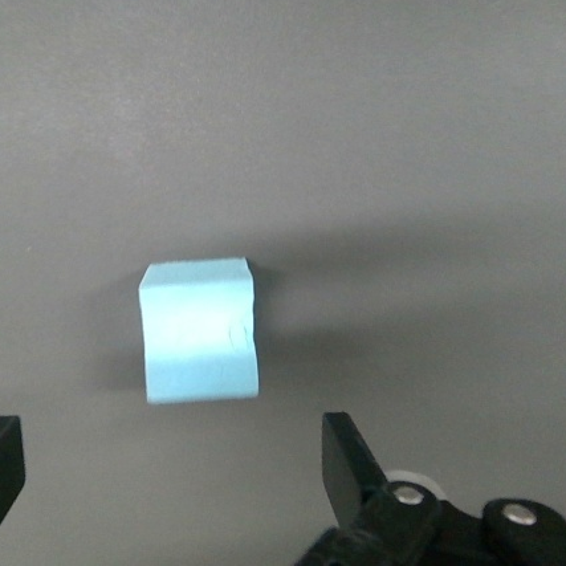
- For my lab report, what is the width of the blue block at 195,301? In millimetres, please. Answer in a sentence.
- The physical width of the blue block at 195,301 comes out to 53 mm.
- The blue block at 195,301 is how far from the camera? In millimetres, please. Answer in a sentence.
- From the viewpoint of this photo, the blue block at 195,301 is 252 mm away.
